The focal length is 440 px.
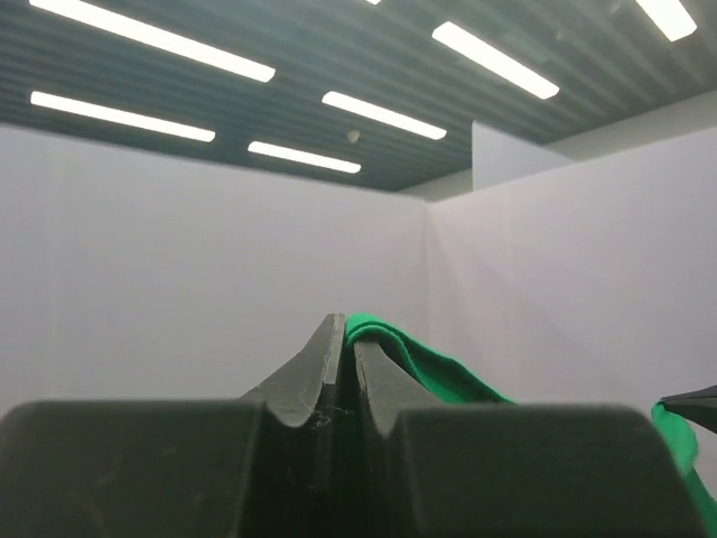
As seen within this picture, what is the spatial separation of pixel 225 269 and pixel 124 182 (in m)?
0.23

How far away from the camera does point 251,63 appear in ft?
8.73

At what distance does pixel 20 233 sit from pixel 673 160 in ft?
3.47

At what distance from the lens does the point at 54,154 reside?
0.70 metres

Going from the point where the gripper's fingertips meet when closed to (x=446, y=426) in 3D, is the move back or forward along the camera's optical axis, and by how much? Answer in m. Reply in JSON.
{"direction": "back", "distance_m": 0.117}

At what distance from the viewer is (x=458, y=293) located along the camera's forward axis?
107.9 centimetres

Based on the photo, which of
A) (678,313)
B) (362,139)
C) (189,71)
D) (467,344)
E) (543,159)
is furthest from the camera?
(362,139)

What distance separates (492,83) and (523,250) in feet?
8.28

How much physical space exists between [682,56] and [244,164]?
339.6cm

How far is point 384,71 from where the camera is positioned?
9.297 feet

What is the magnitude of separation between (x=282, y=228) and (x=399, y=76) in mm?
2355

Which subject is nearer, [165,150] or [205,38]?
[205,38]

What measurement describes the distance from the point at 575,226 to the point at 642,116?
3.53 m

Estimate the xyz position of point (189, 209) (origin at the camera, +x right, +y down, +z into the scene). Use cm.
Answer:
(-30.1, -12.0, 82.4)

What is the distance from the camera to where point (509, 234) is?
0.97m

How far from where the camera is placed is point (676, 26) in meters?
2.56

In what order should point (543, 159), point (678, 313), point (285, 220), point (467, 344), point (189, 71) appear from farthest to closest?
1. point (189, 71)
2. point (543, 159)
3. point (467, 344)
4. point (285, 220)
5. point (678, 313)

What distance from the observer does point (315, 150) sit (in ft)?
12.63

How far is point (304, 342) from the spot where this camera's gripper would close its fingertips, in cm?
79.3

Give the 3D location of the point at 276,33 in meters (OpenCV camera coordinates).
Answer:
(-0.409, -1.334, 2.425)

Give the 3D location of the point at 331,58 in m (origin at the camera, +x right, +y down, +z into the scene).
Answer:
(-0.114, -1.309, 2.673)

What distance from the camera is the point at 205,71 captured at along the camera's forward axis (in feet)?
8.94

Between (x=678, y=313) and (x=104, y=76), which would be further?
(x=104, y=76)

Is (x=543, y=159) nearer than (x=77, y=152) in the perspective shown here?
No

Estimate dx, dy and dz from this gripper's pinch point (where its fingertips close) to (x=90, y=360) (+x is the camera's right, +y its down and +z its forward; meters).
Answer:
(-0.419, 0.123, 0.556)

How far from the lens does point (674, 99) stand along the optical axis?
10.974 ft

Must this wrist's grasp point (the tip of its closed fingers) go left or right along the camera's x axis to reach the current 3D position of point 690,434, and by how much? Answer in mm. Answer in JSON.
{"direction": "right", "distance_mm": 338}
